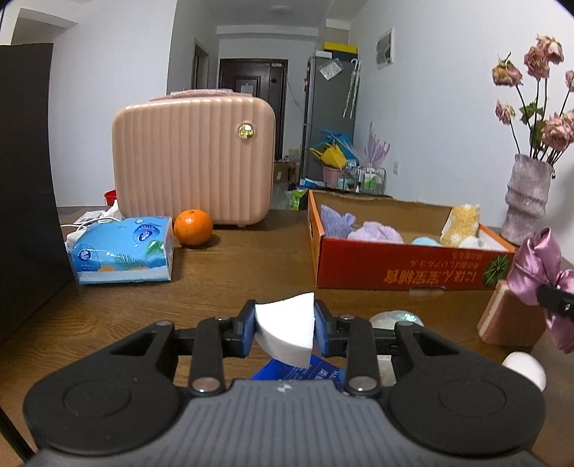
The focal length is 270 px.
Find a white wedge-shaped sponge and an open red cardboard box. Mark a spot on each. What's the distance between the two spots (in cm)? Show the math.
White wedge-shaped sponge: at (287, 329), depth ~ 12.2 cm
Open red cardboard box: at (405, 269), depth ~ 31.9 cm
Gap across the image ~ 15.3 cm
Depth gap = 31.9 - 12.2 = 19.7 cm
Straight-line distance = sqrt(gap across the image**2 + depth gap**2) = sqrt(15.3**2 + 19.7**2) = 24.9 cm
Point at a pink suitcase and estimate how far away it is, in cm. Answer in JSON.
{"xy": [194, 162], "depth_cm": 42.9}
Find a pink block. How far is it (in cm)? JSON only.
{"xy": [509, 320], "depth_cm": 21.3}
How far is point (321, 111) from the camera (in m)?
2.764
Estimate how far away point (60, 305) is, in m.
0.243
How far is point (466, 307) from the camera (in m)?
0.299
